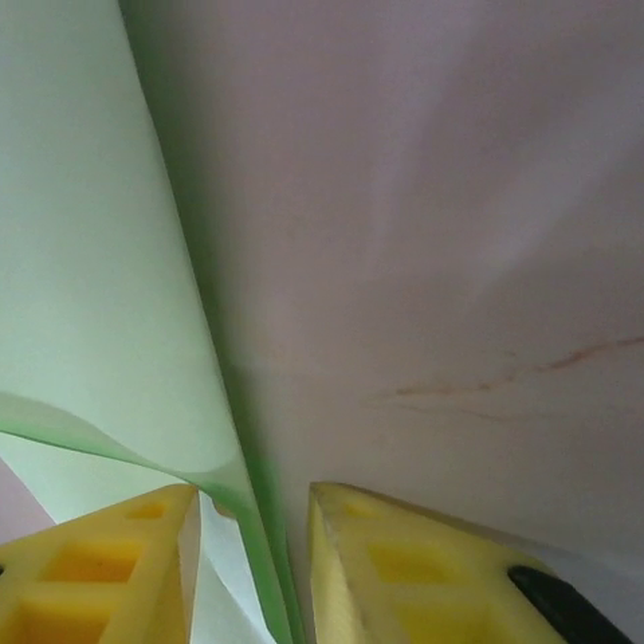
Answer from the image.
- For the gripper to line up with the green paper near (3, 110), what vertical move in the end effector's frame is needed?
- up: 6.3 centimeters
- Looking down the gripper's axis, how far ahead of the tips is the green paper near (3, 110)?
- 4.5 centimeters
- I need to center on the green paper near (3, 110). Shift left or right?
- left
